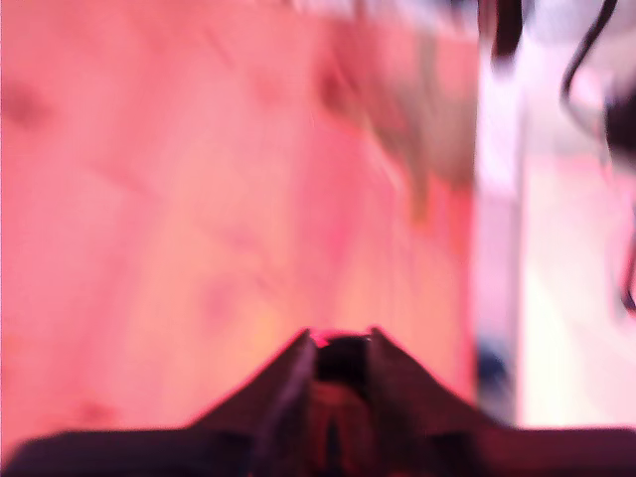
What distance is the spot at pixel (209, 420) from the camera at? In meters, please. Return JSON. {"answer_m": 0.083}
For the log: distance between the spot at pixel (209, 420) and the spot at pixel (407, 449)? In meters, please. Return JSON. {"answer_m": 0.036}
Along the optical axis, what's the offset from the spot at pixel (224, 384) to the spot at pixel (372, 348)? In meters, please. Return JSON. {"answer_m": -0.200}
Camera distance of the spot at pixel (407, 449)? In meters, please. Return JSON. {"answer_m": 0.076}
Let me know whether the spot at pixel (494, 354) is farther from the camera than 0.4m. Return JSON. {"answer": false}
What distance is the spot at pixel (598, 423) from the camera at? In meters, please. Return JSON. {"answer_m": 0.293}
